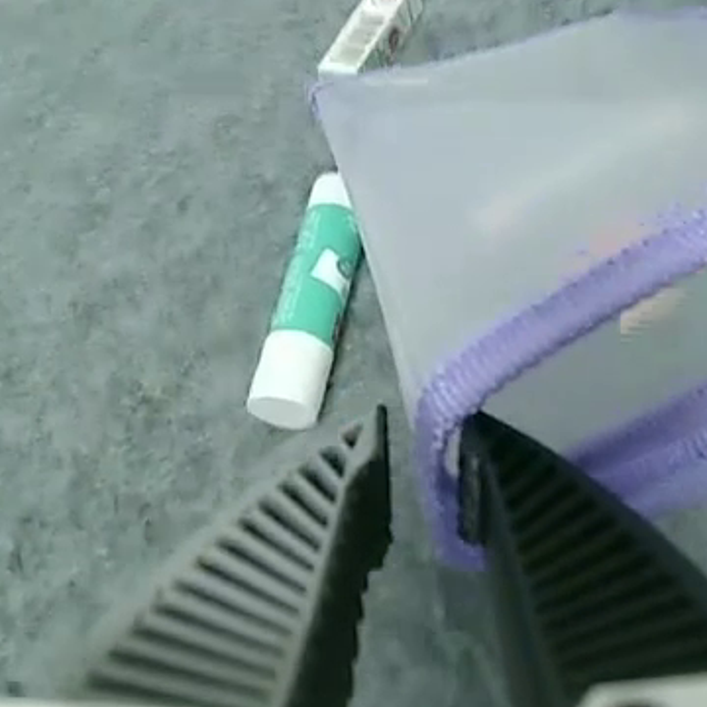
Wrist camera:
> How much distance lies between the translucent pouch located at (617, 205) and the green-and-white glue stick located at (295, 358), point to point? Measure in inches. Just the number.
4.1
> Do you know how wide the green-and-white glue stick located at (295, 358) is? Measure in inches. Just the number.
0.7
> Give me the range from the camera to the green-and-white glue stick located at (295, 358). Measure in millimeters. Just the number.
243
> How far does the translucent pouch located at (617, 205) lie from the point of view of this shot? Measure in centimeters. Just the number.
26.2
